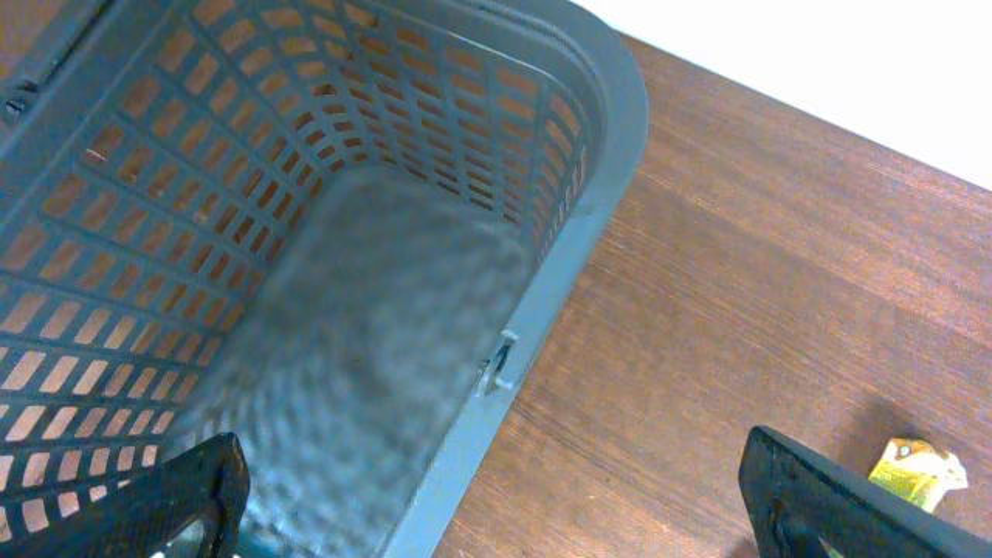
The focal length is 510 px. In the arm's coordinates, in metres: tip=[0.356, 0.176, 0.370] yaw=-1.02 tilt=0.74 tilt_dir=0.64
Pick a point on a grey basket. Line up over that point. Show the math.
Grey basket: pixel (315, 177)
Spot straight below the gripper: (529, 431)
Gap right in the image ≈ -0.200 m
Gap up in the image ≈ 0.232 m
Image right, in the arm's axes = (cos(yaw), sin(yaw)) = (cos(-1.02), sin(-1.02)) = (0.523, -0.852)
Image up, in the arm's axes = (-sin(yaw), cos(yaw)) = (0.852, 0.523)
Move = gap right · image right + gap up · image up = -0.200 · (0.523, -0.852) + 0.232 · (0.852, 0.523) = (0.093, 0.292) m
Goal = tip + move = (0.356, 0.176) + (0.093, 0.292) = (0.449, 0.468) m
Length of the move = √(0.093² + 0.292²) = 0.306 m
Lined up to begin with (within 0.02 m)? 0.306 ≥ 0.02, so no
